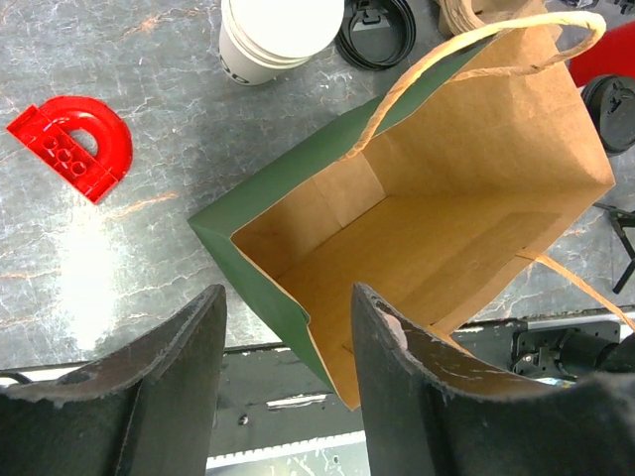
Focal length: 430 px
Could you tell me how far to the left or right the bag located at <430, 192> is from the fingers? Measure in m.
right by 0.139

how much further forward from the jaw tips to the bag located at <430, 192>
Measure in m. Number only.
0.222

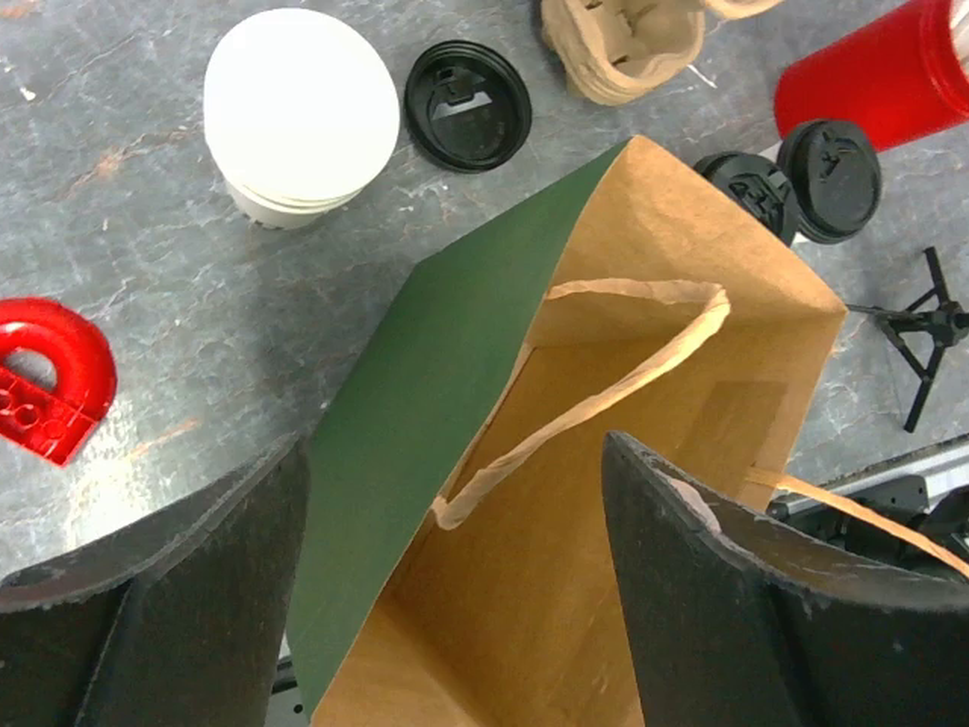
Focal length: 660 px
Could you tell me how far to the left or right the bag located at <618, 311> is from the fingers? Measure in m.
right by 0.086

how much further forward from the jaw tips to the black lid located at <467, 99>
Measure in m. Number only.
0.362

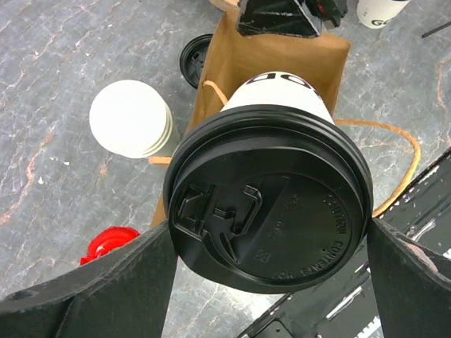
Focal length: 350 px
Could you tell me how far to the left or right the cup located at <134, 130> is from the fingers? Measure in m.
left by 0.163

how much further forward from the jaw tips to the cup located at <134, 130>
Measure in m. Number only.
0.222

